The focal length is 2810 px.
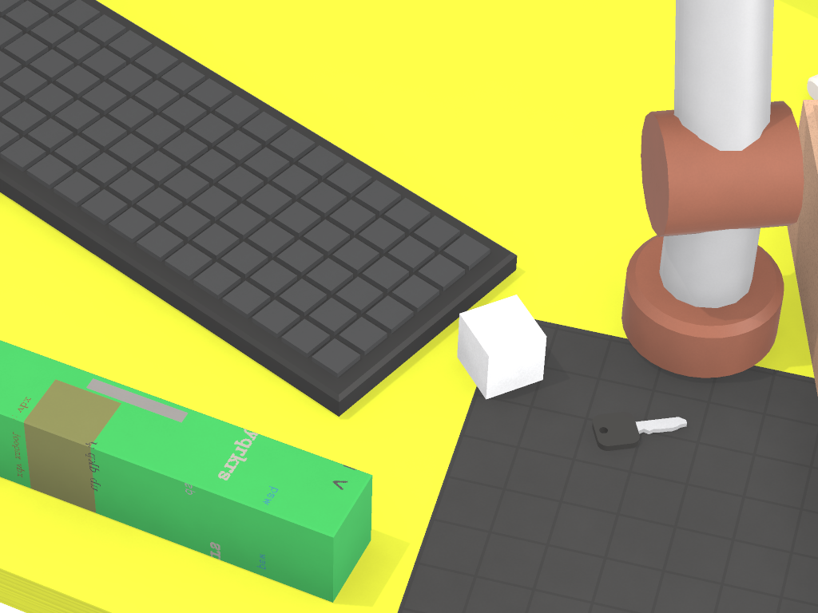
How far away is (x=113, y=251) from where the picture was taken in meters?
1.36

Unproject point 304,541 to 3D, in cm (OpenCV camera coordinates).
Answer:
(-4.5, 10.1, 120.4)

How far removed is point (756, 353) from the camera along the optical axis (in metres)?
1.32

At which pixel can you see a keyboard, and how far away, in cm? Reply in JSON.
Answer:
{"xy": [227, 203], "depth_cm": 137.7}

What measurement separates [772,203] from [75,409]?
324 millimetres

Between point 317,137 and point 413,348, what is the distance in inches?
5.80

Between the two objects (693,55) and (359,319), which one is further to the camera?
(359,319)

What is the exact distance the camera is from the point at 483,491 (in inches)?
50.10

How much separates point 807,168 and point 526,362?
16.8 cm

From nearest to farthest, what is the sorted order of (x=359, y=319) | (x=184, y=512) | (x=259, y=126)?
(x=184, y=512) → (x=359, y=319) → (x=259, y=126)

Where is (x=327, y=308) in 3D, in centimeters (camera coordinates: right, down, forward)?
(-3.9, 0.1, 132.8)

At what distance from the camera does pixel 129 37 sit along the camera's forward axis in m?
1.46

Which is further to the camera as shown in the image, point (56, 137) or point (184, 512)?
point (56, 137)

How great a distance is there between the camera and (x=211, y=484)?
1.21 metres

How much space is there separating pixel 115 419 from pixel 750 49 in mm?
323

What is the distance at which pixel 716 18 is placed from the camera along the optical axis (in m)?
1.22

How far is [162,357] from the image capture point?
1327mm

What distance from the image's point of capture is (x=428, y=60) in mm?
1482
